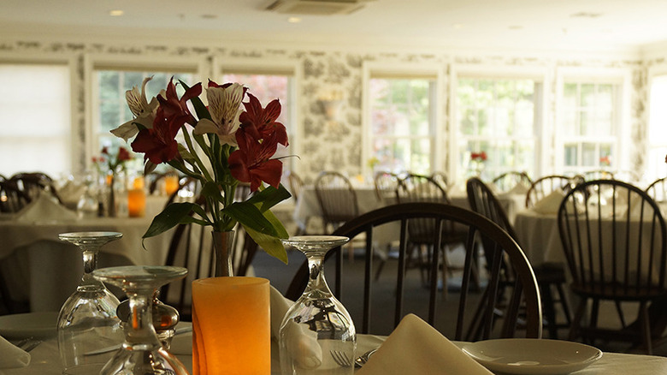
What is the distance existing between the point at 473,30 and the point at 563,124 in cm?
211

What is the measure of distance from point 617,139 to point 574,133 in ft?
2.13

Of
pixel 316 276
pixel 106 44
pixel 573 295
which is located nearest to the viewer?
pixel 316 276

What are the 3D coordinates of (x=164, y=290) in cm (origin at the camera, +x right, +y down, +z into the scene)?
(-51, 31, 214)

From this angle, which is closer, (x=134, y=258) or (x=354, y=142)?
(x=134, y=258)

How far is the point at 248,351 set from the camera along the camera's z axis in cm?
74

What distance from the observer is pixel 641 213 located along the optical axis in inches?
113

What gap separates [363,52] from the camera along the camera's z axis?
8.76 metres

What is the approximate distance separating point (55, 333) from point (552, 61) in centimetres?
905

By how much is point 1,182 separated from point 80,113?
5.23m

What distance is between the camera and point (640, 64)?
9.62m

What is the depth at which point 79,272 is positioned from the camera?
274 cm

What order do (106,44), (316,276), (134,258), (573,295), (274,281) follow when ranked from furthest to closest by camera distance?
(106,44) → (274,281) → (573,295) → (134,258) → (316,276)

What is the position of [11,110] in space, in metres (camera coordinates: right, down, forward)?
(-3.66, -0.88, 8.13)

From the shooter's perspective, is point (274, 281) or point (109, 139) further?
point (109, 139)

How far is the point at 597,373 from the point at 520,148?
881 centimetres

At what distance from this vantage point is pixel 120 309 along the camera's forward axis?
27.0 inches

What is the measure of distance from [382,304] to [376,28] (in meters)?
4.46

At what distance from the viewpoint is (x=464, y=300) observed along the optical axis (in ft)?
4.26

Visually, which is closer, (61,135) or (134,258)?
(134,258)

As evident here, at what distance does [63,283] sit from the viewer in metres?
2.75

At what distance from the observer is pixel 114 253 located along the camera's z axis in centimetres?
279

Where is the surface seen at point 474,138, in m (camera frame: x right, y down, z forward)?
(1.81, -0.63, 9.23)
